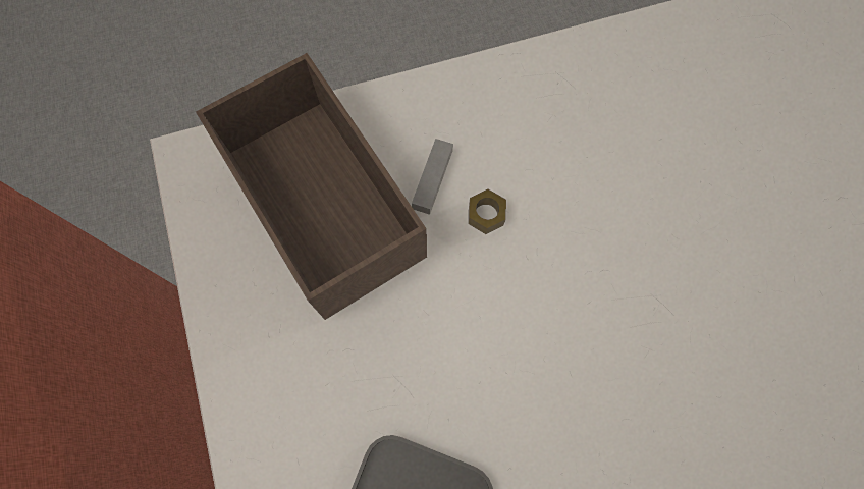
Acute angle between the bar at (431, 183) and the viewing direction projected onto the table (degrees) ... 18
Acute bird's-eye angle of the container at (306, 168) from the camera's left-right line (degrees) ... 57
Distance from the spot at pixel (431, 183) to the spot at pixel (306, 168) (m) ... 0.14
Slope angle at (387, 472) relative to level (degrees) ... 0
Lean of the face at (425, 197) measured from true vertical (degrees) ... 90
